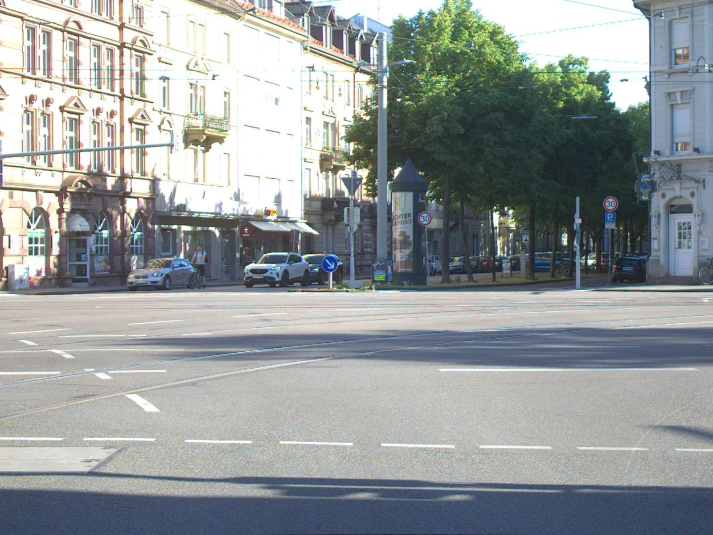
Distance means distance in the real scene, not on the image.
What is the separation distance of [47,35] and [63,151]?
9.71m

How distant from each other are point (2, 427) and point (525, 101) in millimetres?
58278

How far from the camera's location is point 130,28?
2888 inches

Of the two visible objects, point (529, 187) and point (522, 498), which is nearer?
point (522, 498)

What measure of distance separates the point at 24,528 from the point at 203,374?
8.50 m

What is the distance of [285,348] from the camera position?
19.8 metres

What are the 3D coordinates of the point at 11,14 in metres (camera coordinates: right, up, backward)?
(-14.07, 10.26, -62.50)

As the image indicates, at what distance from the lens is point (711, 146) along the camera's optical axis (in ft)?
189

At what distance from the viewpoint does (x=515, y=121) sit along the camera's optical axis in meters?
68.9

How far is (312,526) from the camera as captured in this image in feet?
26.1

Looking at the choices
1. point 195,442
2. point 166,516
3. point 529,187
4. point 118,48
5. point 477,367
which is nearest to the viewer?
point 166,516

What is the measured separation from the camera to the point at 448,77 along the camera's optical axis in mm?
65985

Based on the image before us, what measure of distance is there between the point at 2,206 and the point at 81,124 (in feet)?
37.2

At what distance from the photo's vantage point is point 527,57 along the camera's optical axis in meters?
69.3

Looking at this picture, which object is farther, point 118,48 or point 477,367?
point 118,48

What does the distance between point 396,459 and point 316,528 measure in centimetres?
247

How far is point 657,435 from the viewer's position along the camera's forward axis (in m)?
11.8

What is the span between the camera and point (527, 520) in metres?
8.27

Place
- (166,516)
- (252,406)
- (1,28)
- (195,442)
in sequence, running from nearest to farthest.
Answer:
(166,516) → (195,442) → (252,406) → (1,28)

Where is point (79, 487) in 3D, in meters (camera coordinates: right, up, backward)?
(-1.59, -1.25, -8.80)

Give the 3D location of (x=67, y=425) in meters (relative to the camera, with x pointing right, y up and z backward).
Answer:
(-2.21, -1.20, -11.73)

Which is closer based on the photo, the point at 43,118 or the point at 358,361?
the point at 358,361

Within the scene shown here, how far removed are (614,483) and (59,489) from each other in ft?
11.0
